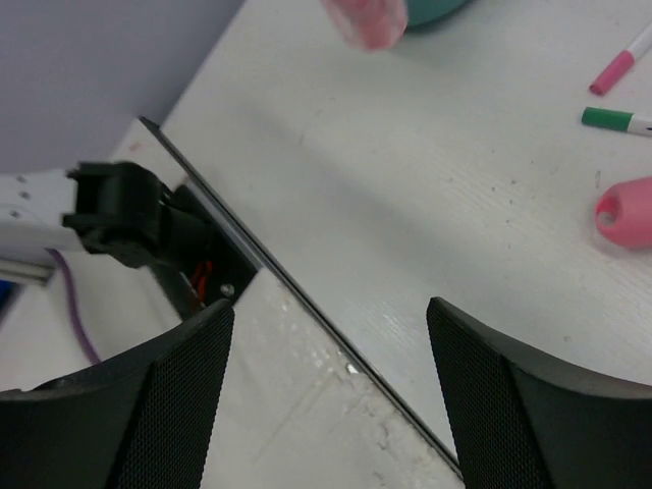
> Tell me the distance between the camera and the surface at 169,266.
44.7 centimetres
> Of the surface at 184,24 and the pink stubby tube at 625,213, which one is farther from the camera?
the surface at 184,24
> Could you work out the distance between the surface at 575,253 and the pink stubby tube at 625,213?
5.0 centimetres
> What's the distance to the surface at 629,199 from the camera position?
23.5 centimetres
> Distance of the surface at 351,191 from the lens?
39.2 centimetres
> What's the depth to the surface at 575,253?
27.8 centimetres
